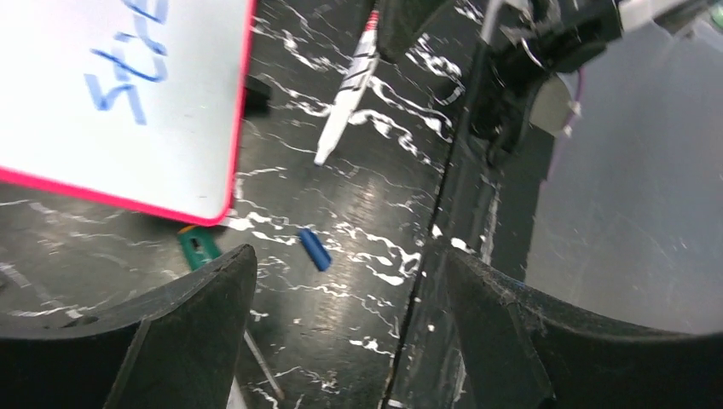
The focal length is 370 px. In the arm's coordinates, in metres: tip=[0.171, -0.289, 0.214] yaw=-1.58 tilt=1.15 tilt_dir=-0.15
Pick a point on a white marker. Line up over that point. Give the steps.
White marker: pixel (365, 61)
Where the gripper would land: (288, 279)
Error right in the picture ≈ 0.002 m
Error up in the picture ≈ 0.078 m
Picture right, in the arm's axes = (cos(yaw), sin(yaw)) = (cos(-1.58), sin(-1.58)) = (-0.009, -1.000)
Picture up, in the arm's axes = (-sin(yaw), cos(yaw)) = (1.000, -0.009)
Move = error right × picture right + error up × picture up = 0.002 × (-0.009, -1.000) + 0.078 × (1.000, -0.009) = (0.078, -0.003) m
Target = tip + move = (0.171, -0.289) + (0.078, -0.003) = (0.249, -0.292) m
Length of the move = √(0.078² + (-0.003)²) = 0.078 m
Lined up already (within 0.02 m)? 0.078 ≥ 0.02, so no
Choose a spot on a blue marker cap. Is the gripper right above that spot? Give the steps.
Blue marker cap: pixel (320, 256)
Where the gripper would land: (288, 279)
Error right in the picture ≈ 0.027 m
Error up in the picture ≈ 0.020 m
Picture right, in the arm's axes = (cos(yaw), sin(yaw)) = (cos(-1.58), sin(-1.58)) = (-0.009, -1.000)
Picture up, in the arm's axes = (-sin(yaw), cos(yaw)) = (1.000, -0.009)
Move = error right × picture right + error up × picture up = 0.027 × (-0.009, -1.000) + 0.020 × (1.000, -0.009) = (0.020, -0.027) m
Target = tip + move = (0.171, -0.289) + (0.020, -0.027) = (0.191, -0.316) m
Length of the move = √(0.020² + (-0.027)²) = 0.034 m
Lined up (within 0.02 m)? 0.034 ≥ 0.02, so no
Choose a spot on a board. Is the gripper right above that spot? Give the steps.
Board: pixel (124, 68)
Where the gripper would land: (288, 279)
Error right in the picture ≈ -0.119 m
Error up in the picture ≈ 0.117 m
Picture right, in the arm's axes = (cos(yaw), sin(yaw)) = (cos(-1.58), sin(-1.58)) = (-0.009, -1.000)
Picture up, in the arm's axes = (-sin(yaw), cos(yaw)) = (1.000, -0.009)
Move = error right × picture right + error up × picture up = -0.119 × (-0.009, -1.000) + 0.117 × (1.000, -0.009) = (0.118, 0.118) m
Target = tip + move = (0.171, -0.289) + (0.118, 0.118) = (0.289, -0.171) m
Length of the move = √(0.118² + 0.118²) = 0.167 m
Lined up (within 0.02 m)? 0.167 ≥ 0.02, so no
